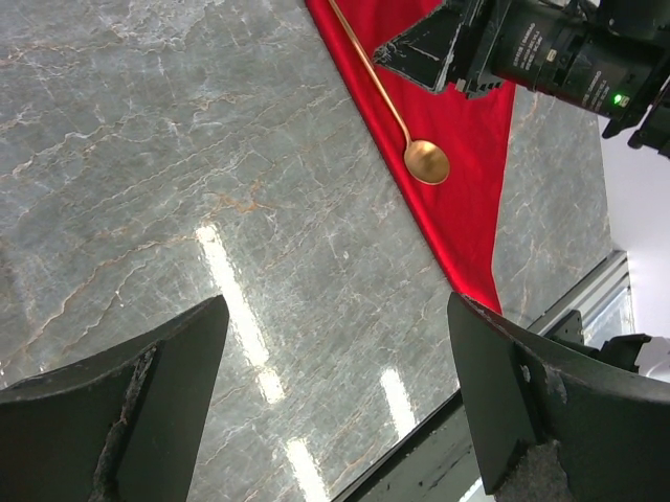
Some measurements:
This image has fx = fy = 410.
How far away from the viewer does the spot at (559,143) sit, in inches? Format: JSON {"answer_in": 23.7}
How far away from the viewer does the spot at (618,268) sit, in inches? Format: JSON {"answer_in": 29.4}
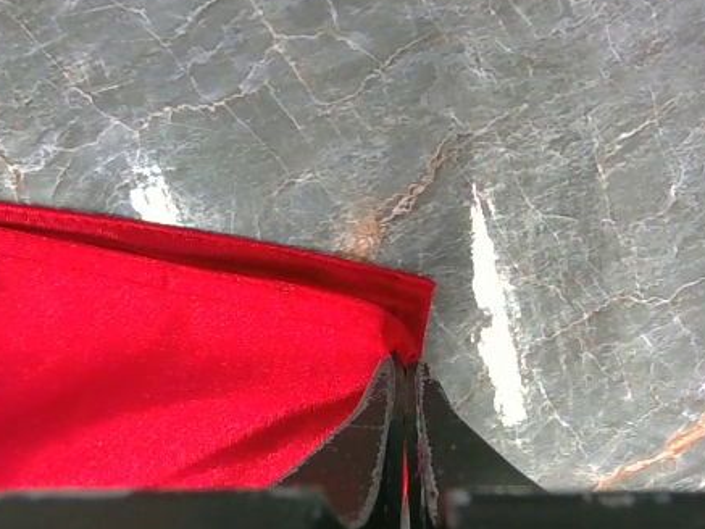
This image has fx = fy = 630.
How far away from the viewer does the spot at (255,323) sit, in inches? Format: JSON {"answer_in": 6.5}
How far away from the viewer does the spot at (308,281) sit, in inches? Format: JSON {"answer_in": 6.5}
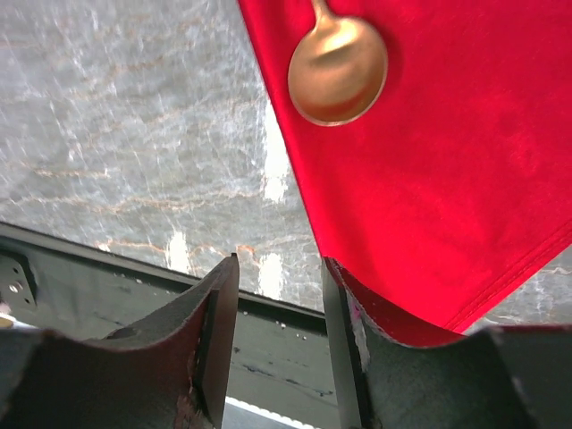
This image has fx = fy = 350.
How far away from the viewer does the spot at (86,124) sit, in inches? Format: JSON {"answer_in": 9.7}
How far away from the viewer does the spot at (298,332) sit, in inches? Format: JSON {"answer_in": 10.8}
